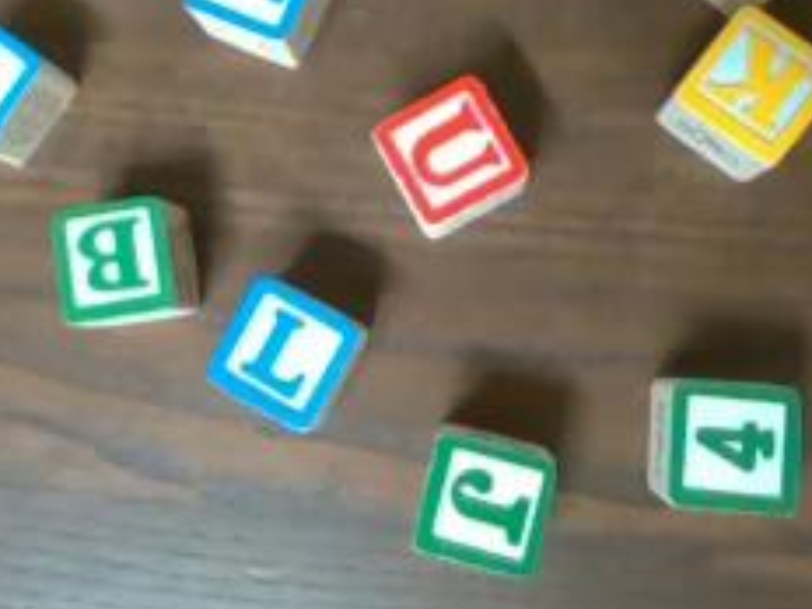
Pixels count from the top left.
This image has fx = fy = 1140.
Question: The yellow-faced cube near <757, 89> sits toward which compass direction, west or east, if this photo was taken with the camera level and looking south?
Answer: West

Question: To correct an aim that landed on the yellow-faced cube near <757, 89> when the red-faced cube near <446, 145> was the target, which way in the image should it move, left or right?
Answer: Left

